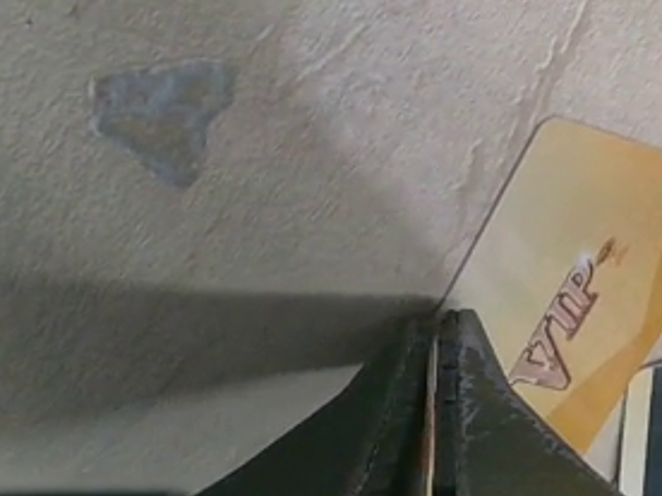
Report the depth value at the spot at column 401, row 113. Use centimetres.
Answer:
12.7 cm from the camera.
Depth reading at the spot at column 123, row 329 (centimetres)?
Answer:
Estimated at 13.1 cm.
what is distance of the spot at column 334, row 92 to the camera
Use centimetres.
Answer:
12.1 cm, roughly.
What's the distance to the spot at column 524, row 56 from the camera position (centimetres)?
Answer:
Close to 12.8 cm.
